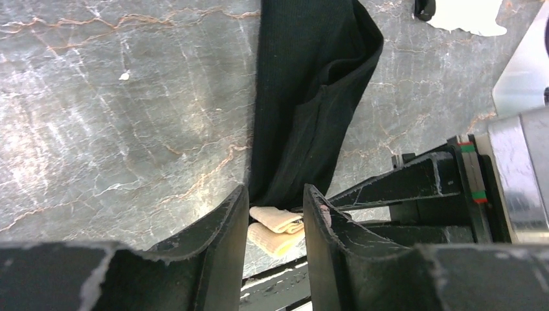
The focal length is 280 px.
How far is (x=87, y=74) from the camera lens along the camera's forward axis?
148mm

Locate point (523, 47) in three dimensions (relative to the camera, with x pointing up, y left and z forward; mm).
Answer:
(162, -364, 413)

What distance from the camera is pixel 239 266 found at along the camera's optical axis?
0.111 metres

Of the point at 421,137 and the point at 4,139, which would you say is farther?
the point at 421,137

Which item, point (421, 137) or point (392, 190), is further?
point (421, 137)

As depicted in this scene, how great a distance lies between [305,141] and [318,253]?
13.3 cm

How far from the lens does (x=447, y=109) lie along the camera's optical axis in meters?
0.345

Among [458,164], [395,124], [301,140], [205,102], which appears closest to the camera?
[458,164]

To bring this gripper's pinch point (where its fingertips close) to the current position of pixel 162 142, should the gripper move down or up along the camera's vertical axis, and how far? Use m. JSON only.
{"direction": "up", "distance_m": 0.027}

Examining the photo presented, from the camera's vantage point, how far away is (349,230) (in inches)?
3.40

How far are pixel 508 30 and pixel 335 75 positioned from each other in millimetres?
344

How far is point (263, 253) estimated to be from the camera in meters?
0.237

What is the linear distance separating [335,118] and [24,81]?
0.643 ft

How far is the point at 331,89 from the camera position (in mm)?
217

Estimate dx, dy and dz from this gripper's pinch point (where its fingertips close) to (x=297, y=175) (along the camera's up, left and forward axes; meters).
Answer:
(0.004, -0.017, 0.073)

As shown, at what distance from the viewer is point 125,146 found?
0.541 feet

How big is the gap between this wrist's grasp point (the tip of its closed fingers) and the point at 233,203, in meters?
0.040

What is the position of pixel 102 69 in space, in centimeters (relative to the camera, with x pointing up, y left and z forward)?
(4.7, 9.6, 15.1)

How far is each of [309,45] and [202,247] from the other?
178 mm

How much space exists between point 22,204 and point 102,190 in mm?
36

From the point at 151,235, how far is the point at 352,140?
18.7 cm

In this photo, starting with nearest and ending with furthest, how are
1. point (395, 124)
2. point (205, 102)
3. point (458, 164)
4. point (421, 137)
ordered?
point (458, 164), point (205, 102), point (395, 124), point (421, 137)

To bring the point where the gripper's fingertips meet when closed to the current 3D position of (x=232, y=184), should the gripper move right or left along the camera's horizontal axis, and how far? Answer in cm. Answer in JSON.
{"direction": "left", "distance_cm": 3.2}

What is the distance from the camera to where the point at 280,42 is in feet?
0.650

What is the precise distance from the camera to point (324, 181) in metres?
0.249

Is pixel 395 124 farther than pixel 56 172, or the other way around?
pixel 395 124

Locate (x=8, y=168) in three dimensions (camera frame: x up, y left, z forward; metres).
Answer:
(-0.006, 0.136, 0.139)
